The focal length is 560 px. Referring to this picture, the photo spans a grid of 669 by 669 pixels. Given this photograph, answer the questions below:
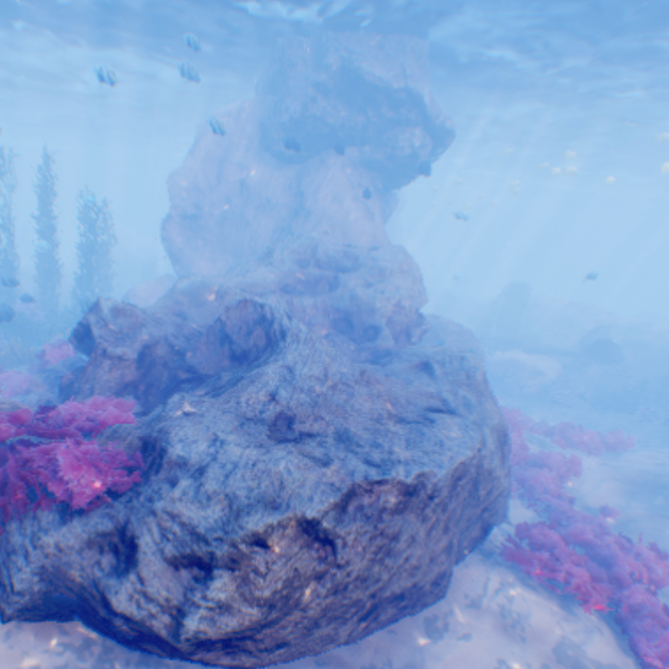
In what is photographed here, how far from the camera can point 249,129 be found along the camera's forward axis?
82.2 ft

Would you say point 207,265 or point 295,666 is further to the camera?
point 207,265

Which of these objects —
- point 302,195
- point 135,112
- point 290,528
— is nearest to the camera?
point 290,528

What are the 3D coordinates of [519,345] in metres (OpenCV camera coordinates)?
(9.91, 0.86, 32.15)

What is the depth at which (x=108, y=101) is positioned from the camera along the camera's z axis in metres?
37.8

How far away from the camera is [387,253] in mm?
17196

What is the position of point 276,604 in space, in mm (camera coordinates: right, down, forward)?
(-601, 2790, 5433)

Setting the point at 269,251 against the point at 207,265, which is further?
the point at 207,265

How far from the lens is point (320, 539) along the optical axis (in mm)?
5720

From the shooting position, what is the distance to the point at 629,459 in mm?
17441

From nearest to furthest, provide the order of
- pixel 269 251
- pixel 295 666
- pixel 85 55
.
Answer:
pixel 295 666, pixel 269 251, pixel 85 55

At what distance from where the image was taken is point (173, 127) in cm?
4592

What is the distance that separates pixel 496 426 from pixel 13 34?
88.4ft

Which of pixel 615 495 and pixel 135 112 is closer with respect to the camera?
pixel 615 495

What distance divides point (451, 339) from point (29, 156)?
7430 cm

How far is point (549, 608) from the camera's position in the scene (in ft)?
27.6

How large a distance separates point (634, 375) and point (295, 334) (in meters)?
25.3

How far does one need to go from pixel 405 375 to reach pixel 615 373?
22.2m

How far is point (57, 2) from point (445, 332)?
60.4ft

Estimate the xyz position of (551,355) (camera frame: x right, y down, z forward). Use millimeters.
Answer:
(11224, 1394, 31103)

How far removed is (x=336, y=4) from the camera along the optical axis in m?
20.4

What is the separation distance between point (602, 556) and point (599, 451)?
28.9 feet

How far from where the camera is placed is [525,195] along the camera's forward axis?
248ft
